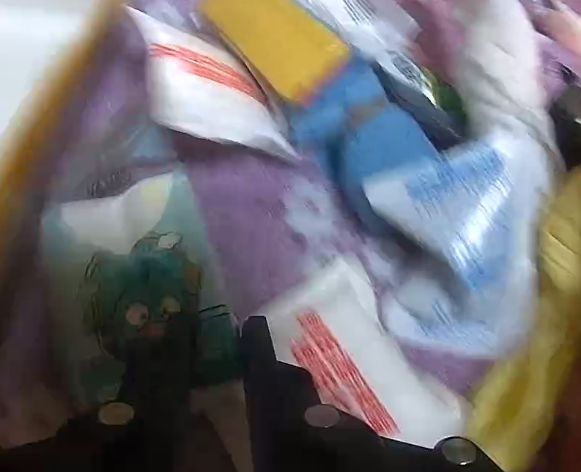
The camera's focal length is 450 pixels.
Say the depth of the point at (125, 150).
164 mm

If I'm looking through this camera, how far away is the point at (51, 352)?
124 mm

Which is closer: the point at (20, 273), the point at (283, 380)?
the point at (283, 380)

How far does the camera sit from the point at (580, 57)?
301 mm

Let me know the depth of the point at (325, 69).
160 mm

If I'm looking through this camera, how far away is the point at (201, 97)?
137 mm

